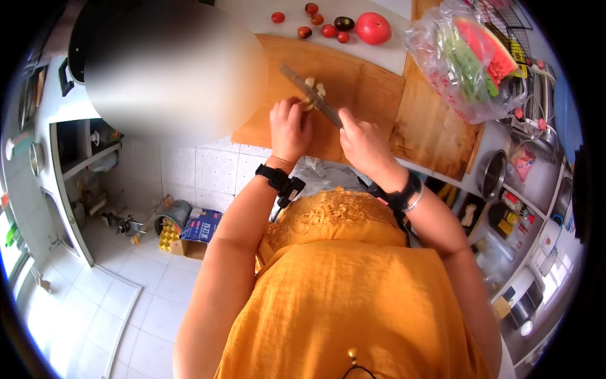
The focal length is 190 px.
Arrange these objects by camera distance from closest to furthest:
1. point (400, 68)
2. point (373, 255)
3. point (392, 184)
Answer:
point (373, 255) < point (392, 184) < point (400, 68)

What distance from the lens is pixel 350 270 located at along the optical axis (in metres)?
0.187

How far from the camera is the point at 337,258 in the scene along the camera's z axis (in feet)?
0.657

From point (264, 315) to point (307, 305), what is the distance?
0.043 metres

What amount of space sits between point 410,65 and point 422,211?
35.1cm

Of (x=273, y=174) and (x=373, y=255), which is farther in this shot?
(x=273, y=174)

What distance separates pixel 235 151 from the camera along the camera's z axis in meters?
1.151

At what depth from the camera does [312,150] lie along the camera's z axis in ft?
1.406

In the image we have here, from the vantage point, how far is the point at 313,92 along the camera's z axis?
1.152ft

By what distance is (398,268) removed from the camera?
7.30 inches

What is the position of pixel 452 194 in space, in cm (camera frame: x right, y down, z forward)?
(102.5, 0.0, 93.0)

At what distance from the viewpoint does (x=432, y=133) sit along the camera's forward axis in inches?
15.89

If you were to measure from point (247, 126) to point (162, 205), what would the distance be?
3.867ft

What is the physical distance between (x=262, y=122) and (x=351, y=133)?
0.660 ft

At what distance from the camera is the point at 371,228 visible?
0.289 meters

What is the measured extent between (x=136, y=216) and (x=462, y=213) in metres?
1.931

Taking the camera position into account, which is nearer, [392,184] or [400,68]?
[392,184]

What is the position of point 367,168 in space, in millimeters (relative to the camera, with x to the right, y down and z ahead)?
(116, -40, 280)

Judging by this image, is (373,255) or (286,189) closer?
(373,255)

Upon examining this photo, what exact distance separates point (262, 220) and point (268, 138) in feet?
0.560

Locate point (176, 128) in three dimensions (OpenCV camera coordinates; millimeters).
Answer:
(-745, -430, 1037)

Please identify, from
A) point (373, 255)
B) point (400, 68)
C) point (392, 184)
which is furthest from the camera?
point (400, 68)

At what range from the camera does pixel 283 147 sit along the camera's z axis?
1.155ft
